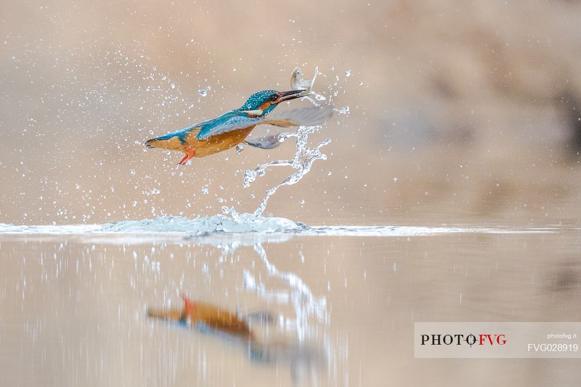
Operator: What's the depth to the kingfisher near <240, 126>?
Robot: 998 mm.
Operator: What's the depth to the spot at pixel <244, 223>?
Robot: 1091 mm.
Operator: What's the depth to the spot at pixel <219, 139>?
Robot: 1018 mm.
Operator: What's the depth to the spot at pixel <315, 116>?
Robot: 940 mm.
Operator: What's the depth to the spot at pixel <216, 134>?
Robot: 1011 mm.
